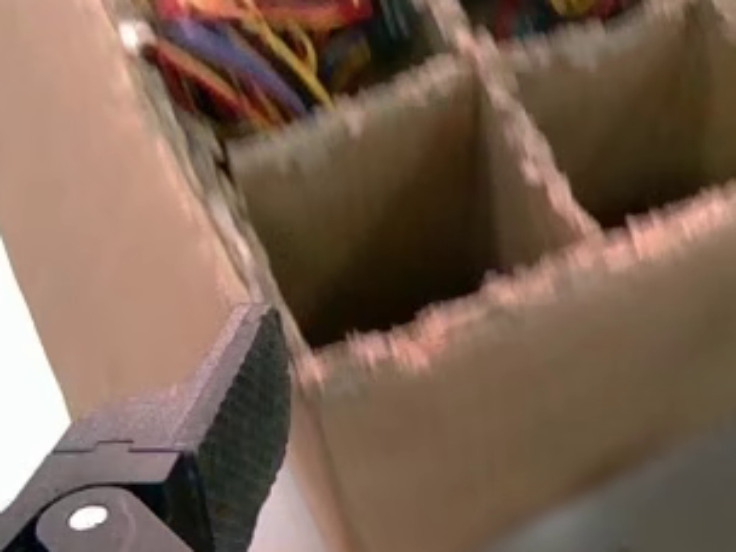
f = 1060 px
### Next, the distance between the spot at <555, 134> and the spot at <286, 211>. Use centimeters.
10.6

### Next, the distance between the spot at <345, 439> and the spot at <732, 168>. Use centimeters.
21.1

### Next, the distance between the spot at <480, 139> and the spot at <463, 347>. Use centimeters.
10.7

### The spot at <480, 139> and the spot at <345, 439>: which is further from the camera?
spot at <480, 139>

